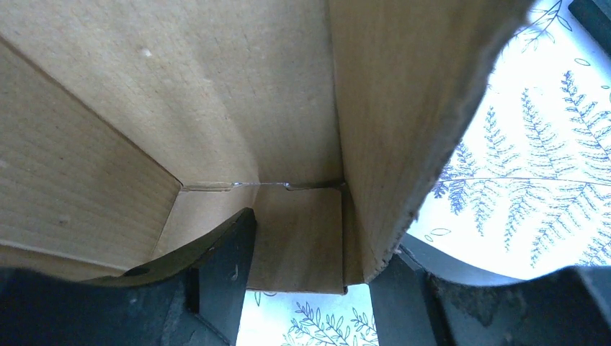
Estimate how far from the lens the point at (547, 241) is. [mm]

140

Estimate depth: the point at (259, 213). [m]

0.157

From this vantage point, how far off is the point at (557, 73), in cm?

14.5

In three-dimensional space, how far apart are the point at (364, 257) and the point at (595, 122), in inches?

4.9

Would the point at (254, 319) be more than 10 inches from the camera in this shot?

No.

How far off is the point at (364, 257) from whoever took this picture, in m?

0.125

